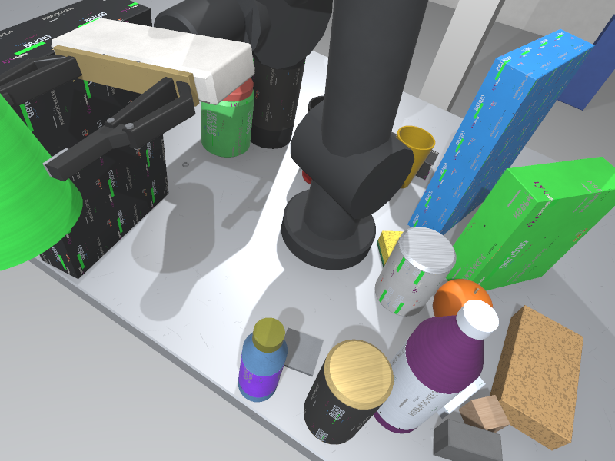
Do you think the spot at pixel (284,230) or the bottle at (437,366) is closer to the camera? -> the bottle at (437,366)
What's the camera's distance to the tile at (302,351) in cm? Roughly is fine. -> 51 cm
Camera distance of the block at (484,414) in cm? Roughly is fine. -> 47 cm
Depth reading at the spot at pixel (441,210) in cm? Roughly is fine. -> 63 cm
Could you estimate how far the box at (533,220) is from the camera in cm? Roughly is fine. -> 50 cm
